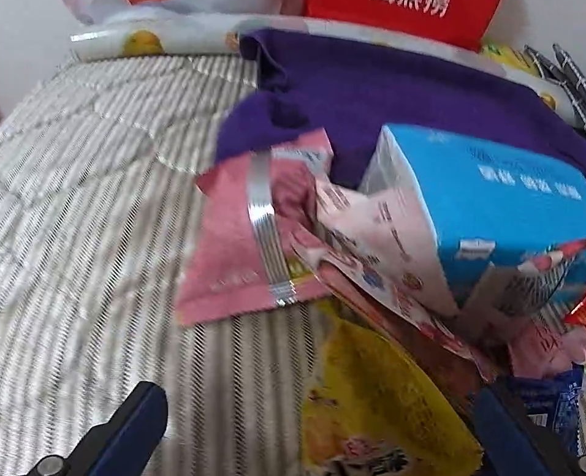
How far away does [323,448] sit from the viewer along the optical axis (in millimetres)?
102

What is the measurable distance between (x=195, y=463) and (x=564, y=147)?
16.46 inches

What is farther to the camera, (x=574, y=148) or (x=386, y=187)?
(x=574, y=148)

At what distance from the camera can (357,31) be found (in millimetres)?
352

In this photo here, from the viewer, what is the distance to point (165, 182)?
0.22 meters

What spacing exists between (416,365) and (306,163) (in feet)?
0.32

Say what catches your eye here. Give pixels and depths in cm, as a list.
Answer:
- pink bag (243, 246): 14.3 cm
- light-blue box (488, 215): 14.5 cm
- yellow packet (371, 430): 9.7 cm

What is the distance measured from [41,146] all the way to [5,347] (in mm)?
169

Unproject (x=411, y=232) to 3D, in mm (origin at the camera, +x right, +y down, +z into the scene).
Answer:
(46, -3, 141)

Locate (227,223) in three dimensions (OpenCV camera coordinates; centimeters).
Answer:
(-2.5, -0.6, 14.4)

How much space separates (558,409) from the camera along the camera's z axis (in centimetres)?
11.6

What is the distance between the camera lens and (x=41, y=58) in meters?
0.47

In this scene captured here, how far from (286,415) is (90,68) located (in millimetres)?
381

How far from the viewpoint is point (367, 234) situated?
0.462ft

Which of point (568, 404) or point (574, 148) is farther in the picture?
point (574, 148)

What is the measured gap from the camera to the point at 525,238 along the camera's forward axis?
5.60 inches

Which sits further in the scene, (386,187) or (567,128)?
(567,128)

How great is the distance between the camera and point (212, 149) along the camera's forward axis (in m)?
0.25
